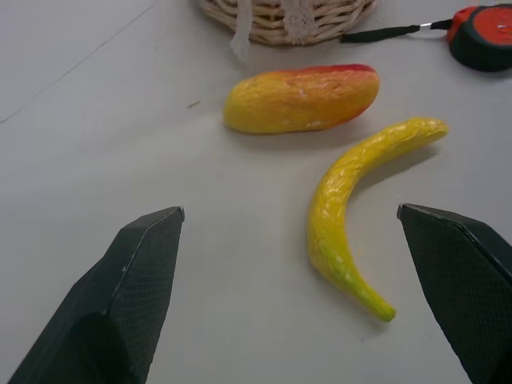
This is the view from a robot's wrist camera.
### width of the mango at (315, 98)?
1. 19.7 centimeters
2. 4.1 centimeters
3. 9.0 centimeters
2.

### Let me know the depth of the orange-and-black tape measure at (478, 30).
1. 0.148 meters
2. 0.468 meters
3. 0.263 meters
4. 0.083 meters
3.

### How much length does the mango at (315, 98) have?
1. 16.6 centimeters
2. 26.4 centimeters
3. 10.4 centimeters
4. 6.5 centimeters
3.

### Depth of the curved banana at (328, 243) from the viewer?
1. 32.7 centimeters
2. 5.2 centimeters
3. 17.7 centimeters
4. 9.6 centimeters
3.

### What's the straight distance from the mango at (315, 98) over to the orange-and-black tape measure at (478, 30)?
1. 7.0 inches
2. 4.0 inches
1.

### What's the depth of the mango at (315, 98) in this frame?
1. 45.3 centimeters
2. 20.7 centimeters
2.

